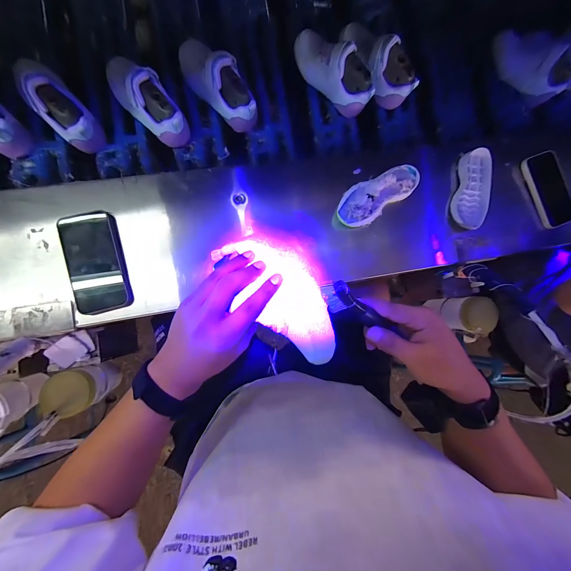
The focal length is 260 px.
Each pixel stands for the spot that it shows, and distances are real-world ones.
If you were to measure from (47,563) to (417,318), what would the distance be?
0.392 m

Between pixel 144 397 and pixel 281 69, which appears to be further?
pixel 281 69

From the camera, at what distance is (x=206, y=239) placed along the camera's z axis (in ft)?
1.578

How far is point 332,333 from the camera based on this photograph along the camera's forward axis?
0.826 ft

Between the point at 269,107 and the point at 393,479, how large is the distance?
631 mm

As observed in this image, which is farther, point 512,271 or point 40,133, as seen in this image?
point 512,271

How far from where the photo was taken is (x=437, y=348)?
0.282 metres

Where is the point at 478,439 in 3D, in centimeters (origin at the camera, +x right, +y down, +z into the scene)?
(22.6, 18.0, 30.1)

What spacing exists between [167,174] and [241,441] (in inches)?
17.40

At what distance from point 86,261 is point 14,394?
0.914 feet

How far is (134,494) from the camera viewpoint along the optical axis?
11.36 inches

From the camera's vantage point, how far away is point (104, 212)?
1.415 feet

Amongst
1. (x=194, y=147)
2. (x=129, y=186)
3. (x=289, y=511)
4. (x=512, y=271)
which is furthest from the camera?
(x=512, y=271)

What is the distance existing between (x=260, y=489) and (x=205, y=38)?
0.782m

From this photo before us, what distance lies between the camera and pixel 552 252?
26.64 inches

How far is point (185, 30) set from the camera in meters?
0.533

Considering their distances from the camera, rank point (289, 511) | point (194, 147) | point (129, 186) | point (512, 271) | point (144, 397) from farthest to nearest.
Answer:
point (512, 271) > point (194, 147) > point (129, 186) > point (144, 397) > point (289, 511)

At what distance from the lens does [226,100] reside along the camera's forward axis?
0.467m

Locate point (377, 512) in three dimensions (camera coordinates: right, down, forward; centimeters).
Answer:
(8.2, 20.2, 22.8)

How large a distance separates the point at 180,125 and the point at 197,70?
120mm

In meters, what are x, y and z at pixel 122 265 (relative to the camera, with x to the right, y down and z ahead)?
(-0.273, -0.033, 0.430)

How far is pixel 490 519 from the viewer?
0.235 meters

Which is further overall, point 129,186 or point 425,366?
point 129,186
